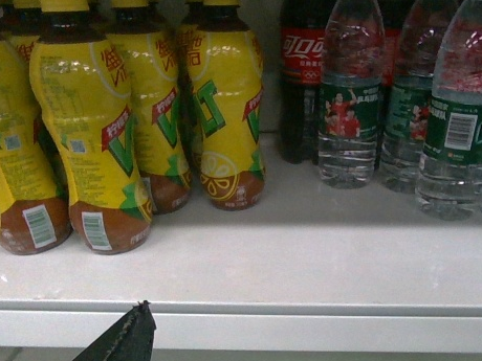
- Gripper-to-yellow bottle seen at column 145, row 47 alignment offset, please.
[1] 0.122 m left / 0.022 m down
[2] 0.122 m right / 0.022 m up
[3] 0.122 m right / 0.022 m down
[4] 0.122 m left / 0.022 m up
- 4
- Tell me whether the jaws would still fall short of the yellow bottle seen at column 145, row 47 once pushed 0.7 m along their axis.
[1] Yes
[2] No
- 2
